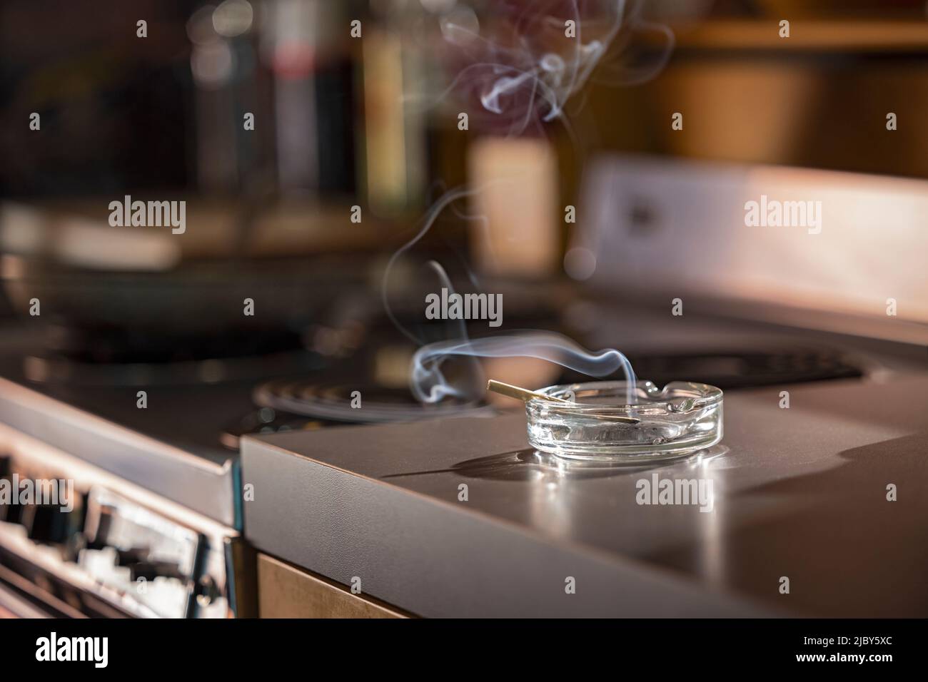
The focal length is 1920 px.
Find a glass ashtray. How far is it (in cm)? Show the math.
Pixel: (625, 420)
Edge pixels: (529, 422), (720, 419)
Size in the image = √((720 - 529)² + (422 - 419)²) = 191 px
Real size ≈ 10.1 cm
Depth = focal length × real size / size in the image = 1920 × 10.1 / 191 = 101.5 cm
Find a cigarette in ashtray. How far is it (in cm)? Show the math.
Pixel: (538, 395)
Edge pixels: (486, 384), (639, 421)
Size in the image = √((639 - 486)² + (421 - 384)²) = 157 px
Real size ≈ 8.6 cm
Depth = focal length × real size / size in the image = 1920 × 8.6 / 157 = 105.2 cm
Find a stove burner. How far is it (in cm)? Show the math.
Pixel: (365, 397)
Edge pixels: (253, 394), (495, 413)
Size in the image = √((495 - 253)² + (413 - 394)²) = 243 px
Real size ≈ 16.2 cm
Depth = focal length × real size / size in the image = 1920 × 16.2 / 243 = 128.0 cm
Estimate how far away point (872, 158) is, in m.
1.684
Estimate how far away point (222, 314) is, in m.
1.559
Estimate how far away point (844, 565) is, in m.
0.858
